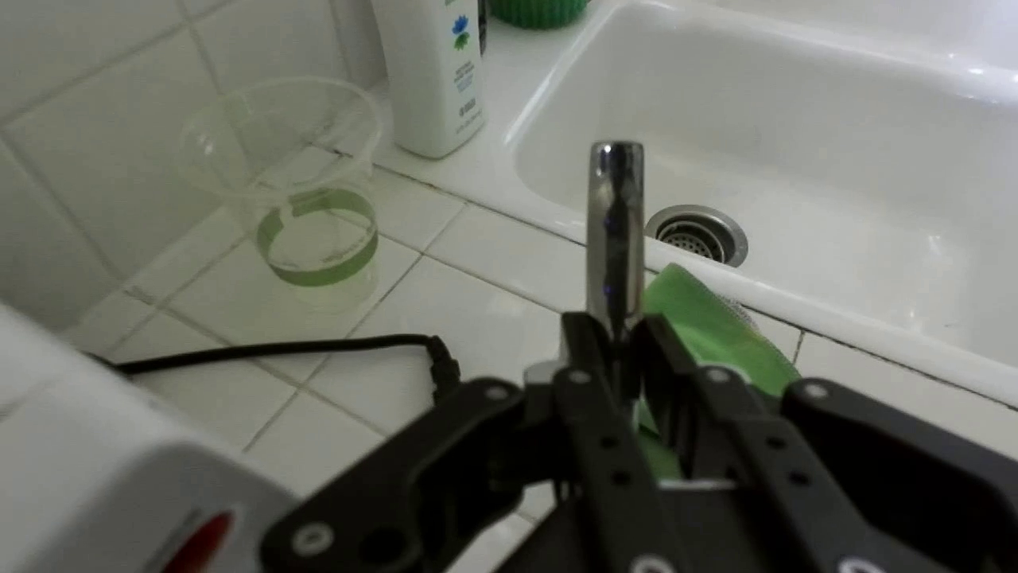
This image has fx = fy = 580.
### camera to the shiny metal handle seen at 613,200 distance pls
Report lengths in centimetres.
~16.4cm.

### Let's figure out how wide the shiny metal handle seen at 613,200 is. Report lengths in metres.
~0.016m.

